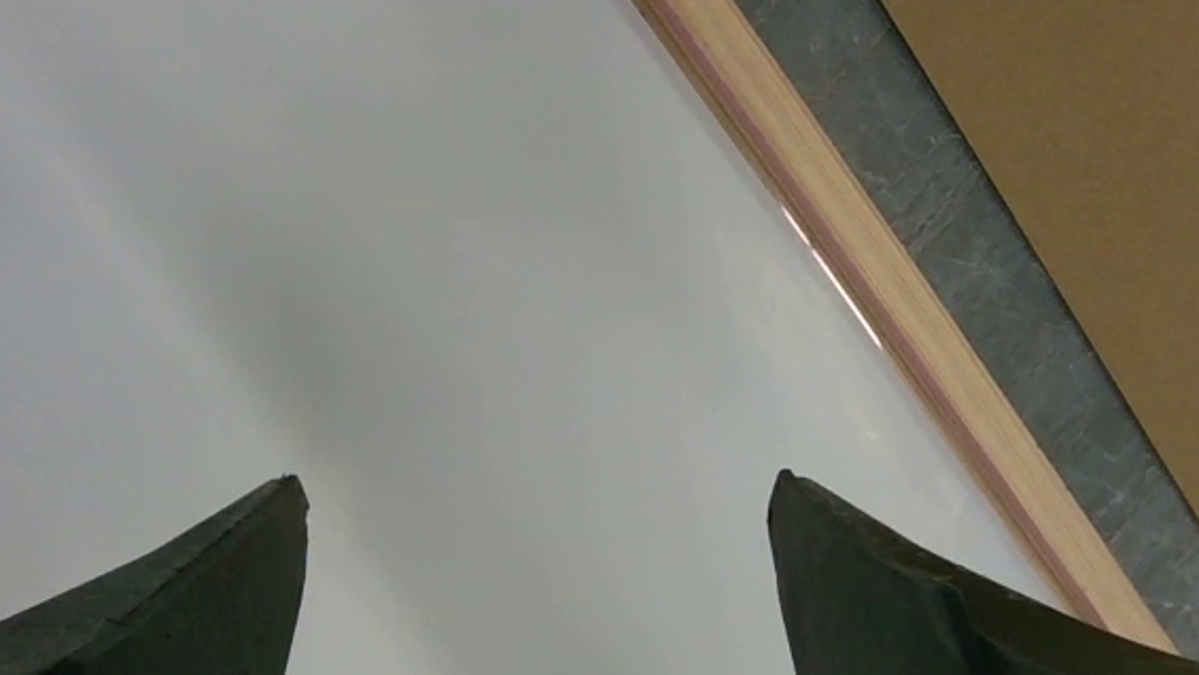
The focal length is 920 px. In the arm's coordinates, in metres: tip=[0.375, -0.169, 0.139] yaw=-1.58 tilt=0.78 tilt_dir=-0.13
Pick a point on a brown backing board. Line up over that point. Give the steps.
Brown backing board: at (1170, 26)
Going straight down, the gripper lands at: (492, 405)
Error right in the image ≈ 0.216 m
Error up in the image ≈ 0.116 m
Image right, in the arm's axes = (cos(yaw), sin(yaw)) = (cos(-1.58), sin(-1.58)) = (-0.009, -1.000)
Image up, in the arm's axes = (-sin(yaw), cos(yaw)) = (1.000, -0.009)
Move = error right · image right + error up · image up = 0.216 · (-0.009, -1.000) + 0.116 · (1.000, -0.009) = (0.114, -0.217) m
Goal = tip + move = (0.375, -0.169) + (0.114, -0.217) = (0.489, -0.386) m
Distance to move = √(0.114² + (-0.217)²) = 0.245 m
Lined up before the move (within 0.02 m)? 0.245 ≥ 0.02, so no
